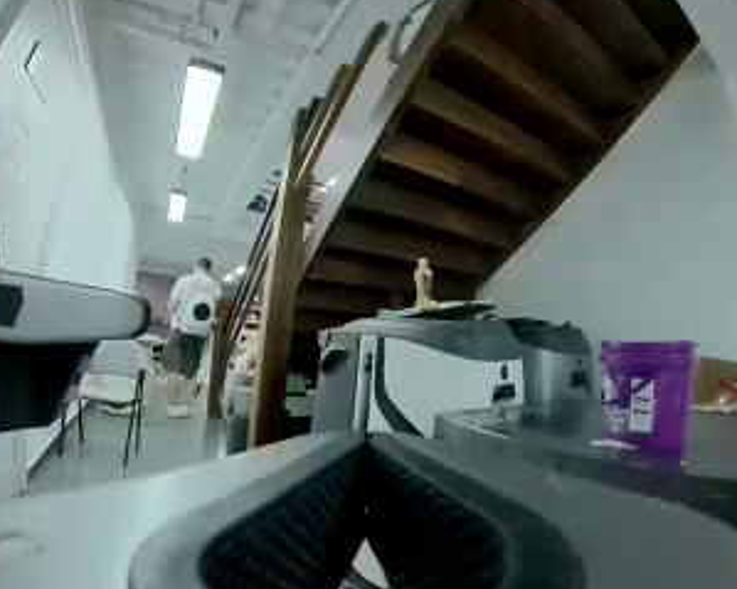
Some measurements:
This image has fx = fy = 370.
estimated depth of the wooden staircase at pixel 526,99	1.5 m
distant one of the spot at pixel 521,252, the spot at pixel 624,304	the spot at pixel 521,252
the spot at pixel 82,237 z distance from camera	2.2 m
camera-to-spot at pixel 218,117 distance	2.6 m
the spot at pixel 326,267 distance from viewpoint	2.1 m
